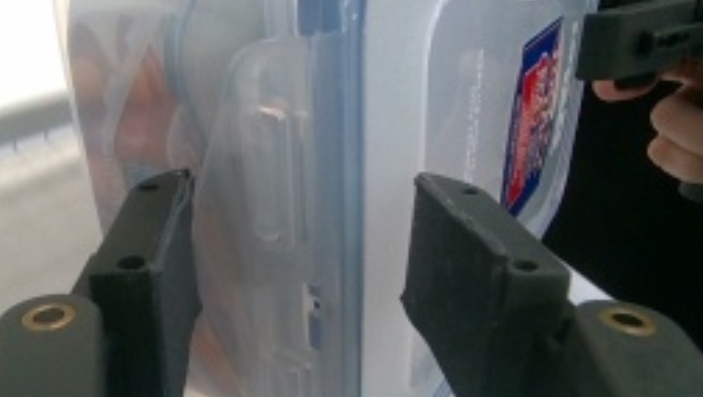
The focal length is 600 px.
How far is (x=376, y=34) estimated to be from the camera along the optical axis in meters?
0.108

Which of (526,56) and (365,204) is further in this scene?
(526,56)

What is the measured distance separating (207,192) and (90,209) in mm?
276

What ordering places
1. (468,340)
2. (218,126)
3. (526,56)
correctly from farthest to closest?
(526,56)
(218,126)
(468,340)

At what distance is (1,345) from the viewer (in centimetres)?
6.4

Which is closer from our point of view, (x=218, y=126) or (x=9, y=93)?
(x=218, y=126)

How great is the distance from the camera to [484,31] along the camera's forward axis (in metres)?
0.177

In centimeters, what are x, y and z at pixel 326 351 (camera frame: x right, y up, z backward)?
(-0.6, -3.3, -12.8)

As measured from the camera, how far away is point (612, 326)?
0.261 ft

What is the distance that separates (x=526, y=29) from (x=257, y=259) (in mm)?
126

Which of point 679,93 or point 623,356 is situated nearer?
point 623,356

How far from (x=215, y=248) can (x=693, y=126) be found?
245 millimetres

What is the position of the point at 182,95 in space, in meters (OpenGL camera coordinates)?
(-0.037, 0.022, -0.127)

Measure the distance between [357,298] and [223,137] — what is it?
0.043 meters

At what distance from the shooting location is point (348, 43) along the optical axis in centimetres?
9.9

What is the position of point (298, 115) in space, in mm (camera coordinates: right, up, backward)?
(-9, 14, -103)

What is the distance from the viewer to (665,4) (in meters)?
0.227

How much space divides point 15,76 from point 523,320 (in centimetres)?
45.1

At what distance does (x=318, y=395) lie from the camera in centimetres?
13.5

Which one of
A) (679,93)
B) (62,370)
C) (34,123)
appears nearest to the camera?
(62,370)

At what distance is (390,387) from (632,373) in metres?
0.099

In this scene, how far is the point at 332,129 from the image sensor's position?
10.3 centimetres

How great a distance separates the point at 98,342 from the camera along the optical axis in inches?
2.66
